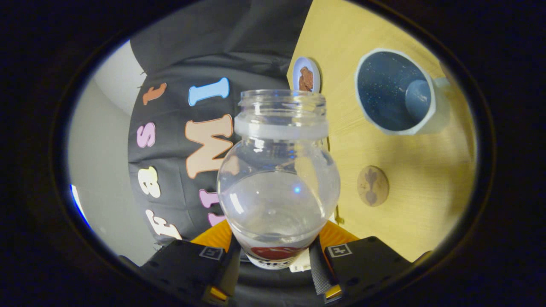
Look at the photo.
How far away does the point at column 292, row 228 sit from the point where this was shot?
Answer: About 0.062 m.
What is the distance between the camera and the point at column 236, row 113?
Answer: About 0.712 m.
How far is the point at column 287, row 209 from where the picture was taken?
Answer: About 0.062 m.
